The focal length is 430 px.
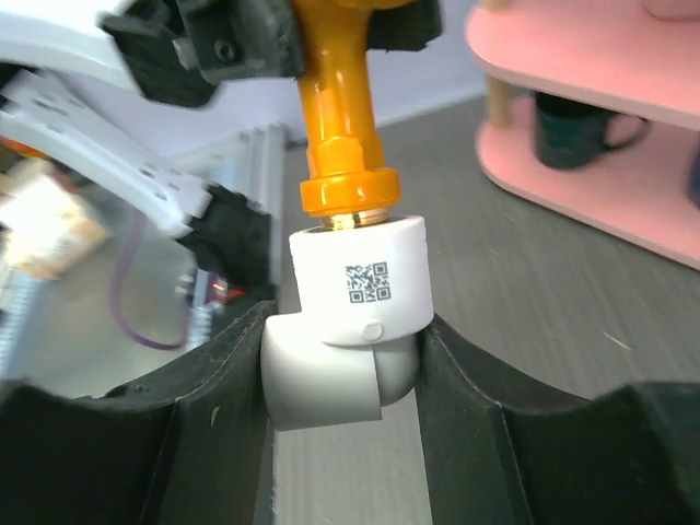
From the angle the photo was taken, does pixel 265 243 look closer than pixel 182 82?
No

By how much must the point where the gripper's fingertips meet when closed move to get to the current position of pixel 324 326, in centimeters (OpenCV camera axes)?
(-0.4, -0.1, -3.7)

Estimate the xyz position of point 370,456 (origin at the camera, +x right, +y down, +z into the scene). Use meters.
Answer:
(0.019, 0.199, 0.436)

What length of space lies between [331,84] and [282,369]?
74mm

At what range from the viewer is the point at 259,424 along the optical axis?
4.49 inches

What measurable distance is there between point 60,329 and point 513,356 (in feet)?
2.17

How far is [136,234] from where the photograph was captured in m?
0.73

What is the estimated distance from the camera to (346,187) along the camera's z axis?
10.9 centimetres

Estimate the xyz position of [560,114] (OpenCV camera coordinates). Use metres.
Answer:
(0.224, -0.158, 0.455)

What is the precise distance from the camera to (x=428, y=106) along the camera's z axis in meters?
0.69

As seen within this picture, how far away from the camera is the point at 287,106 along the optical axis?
2.455ft

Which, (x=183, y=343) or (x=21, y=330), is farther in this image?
(x=21, y=330)

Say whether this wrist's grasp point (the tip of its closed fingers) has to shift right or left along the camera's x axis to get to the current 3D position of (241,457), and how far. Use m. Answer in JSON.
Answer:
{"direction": "left", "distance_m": 0.022}

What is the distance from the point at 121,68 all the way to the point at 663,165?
1.796 feet

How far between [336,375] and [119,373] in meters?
0.58

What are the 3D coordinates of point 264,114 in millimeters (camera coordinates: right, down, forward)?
(-155, -262, 757)

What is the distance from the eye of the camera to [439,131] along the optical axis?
0.65 meters

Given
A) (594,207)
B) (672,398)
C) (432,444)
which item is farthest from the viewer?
(594,207)

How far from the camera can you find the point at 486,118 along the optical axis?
63.9cm

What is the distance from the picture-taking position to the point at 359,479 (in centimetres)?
42.7

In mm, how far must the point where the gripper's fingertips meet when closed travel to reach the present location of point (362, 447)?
341

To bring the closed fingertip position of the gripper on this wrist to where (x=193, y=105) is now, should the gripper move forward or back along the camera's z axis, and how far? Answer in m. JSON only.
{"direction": "forward", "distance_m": 0.139}

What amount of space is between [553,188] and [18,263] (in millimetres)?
790

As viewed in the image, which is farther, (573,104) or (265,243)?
(265,243)

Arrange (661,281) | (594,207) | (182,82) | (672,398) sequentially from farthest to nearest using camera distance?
(594,207), (661,281), (182,82), (672,398)

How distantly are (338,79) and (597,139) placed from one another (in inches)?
18.62

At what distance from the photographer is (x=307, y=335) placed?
117 mm
